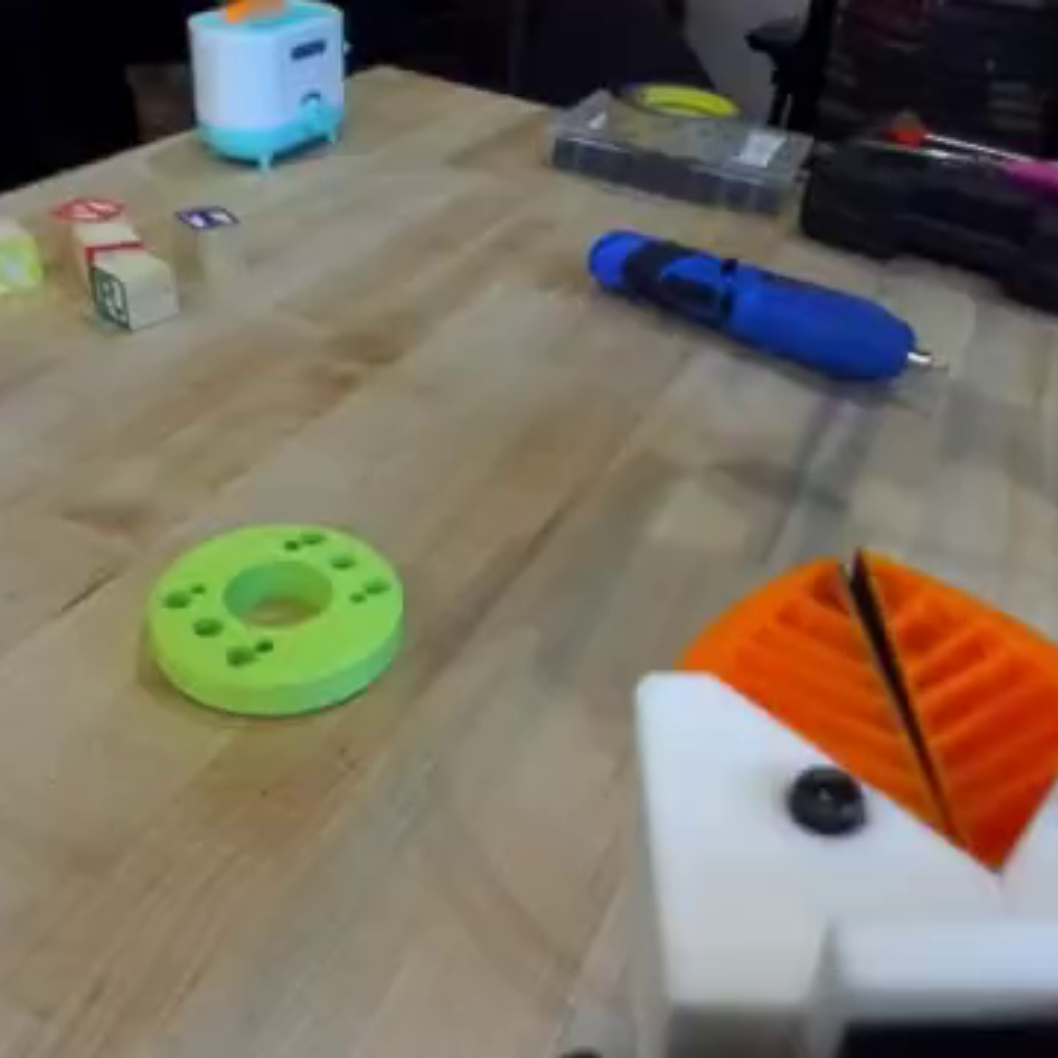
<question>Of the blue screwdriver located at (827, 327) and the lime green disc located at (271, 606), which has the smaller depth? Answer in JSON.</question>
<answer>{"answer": "lime green disc"}</answer>
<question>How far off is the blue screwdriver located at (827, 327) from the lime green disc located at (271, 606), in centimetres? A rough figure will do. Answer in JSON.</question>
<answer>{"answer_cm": 35}</answer>
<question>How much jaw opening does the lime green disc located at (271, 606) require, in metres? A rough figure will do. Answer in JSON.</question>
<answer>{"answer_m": 0.09}</answer>
